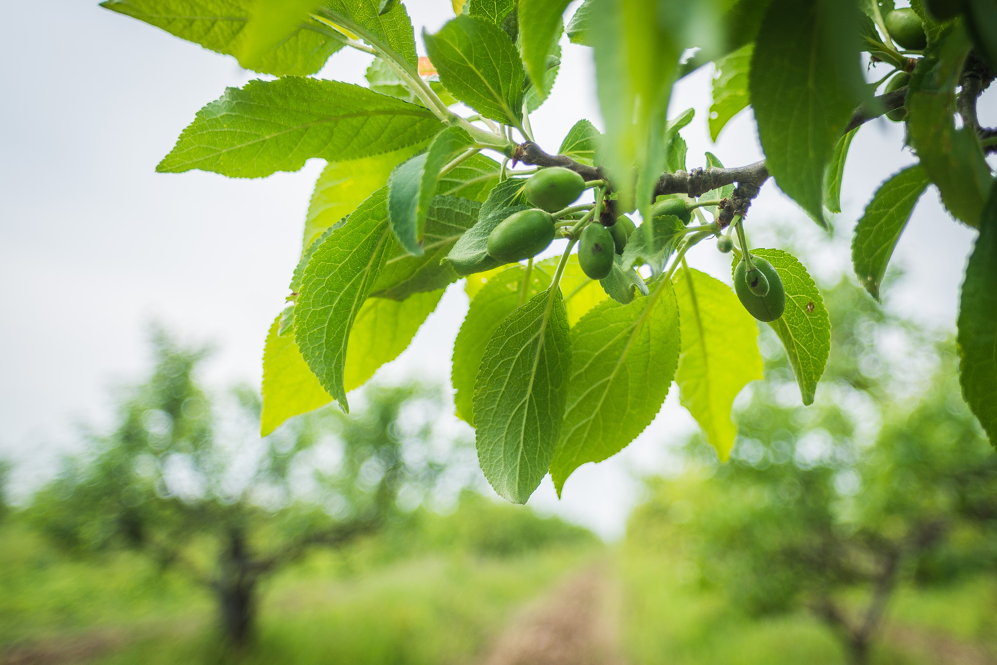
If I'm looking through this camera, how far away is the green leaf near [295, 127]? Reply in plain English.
The distance between the lens and the green leaf near [295, 127] is 0.215 m.
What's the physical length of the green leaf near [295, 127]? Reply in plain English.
In real life, the green leaf near [295, 127] is about 0.095 m long.
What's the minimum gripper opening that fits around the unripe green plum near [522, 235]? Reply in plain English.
The physical width of the unripe green plum near [522, 235] comes out to 0.013 m.
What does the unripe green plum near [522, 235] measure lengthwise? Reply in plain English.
Judging from the image, the unripe green plum near [522, 235] is about 0.021 m long.
